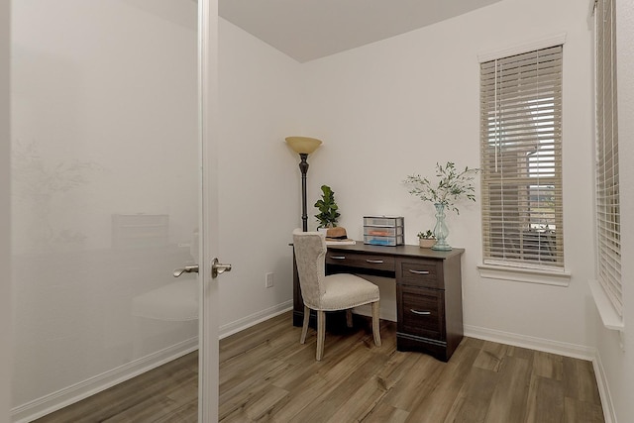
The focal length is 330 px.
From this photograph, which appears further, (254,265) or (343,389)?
(254,265)

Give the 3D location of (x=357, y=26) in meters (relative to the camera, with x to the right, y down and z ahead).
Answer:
(0.37, -1.71, 3.06)

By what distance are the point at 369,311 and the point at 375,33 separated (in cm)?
274

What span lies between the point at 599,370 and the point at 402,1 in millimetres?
2970

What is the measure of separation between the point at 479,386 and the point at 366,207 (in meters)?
1.83

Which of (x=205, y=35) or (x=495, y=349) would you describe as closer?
(x=205, y=35)

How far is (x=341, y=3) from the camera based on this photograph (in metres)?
2.73

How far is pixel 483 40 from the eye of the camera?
109 inches

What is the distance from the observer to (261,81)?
3371 mm

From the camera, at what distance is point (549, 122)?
2.50m

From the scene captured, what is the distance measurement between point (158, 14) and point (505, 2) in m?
2.75

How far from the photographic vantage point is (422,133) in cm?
308

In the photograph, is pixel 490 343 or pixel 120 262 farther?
pixel 490 343

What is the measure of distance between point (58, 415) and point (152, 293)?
1.24 feet

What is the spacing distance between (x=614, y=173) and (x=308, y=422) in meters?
1.90

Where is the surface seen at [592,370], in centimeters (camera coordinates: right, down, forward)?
(184, 106, 222)

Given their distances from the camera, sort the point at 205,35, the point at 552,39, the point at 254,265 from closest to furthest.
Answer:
the point at 205,35 → the point at 552,39 → the point at 254,265

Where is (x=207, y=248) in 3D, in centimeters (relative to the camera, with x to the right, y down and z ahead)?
(-41, 14, 123)

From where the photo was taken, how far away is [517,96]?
2621 mm

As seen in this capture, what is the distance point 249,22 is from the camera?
9.89 ft

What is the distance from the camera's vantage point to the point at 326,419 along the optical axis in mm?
1772

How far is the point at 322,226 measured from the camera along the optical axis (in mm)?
3504

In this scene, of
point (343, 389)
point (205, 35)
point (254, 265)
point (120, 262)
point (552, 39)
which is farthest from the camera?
point (254, 265)
